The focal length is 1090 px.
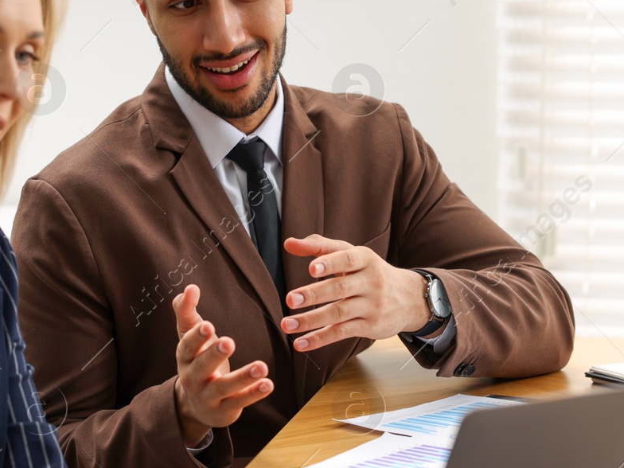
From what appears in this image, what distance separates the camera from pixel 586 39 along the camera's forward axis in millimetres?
2808

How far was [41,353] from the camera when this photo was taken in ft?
4.83

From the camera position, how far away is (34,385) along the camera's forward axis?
1.42 metres

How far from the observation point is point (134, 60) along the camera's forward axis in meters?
2.91

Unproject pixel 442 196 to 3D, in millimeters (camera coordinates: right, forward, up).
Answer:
(217, 1873, 63)

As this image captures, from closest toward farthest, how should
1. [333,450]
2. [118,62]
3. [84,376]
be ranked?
[333,450] < [84,376] < [118,62]

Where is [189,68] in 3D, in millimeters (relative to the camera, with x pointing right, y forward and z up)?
(-191, 1689, 257)

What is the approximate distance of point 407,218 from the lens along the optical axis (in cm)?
185

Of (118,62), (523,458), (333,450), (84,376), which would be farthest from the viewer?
(118,62)

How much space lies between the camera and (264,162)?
5.61 ft

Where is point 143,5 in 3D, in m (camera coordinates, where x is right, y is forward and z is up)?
(-0.27, 1.76, 0.37)

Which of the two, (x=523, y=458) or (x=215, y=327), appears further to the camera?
(x=215, y=327)

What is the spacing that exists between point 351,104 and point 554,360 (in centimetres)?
56

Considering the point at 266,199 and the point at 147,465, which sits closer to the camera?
the point at 147,465

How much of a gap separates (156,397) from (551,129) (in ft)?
5.89

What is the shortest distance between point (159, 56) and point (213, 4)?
125cm

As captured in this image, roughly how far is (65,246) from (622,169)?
68.0 inches

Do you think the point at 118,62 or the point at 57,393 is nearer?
the point at 57,393

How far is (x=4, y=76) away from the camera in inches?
43.0

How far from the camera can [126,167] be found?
1.59 meters

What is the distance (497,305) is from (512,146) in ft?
4.41

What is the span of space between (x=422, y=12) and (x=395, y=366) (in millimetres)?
1371

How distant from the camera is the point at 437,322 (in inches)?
59.6
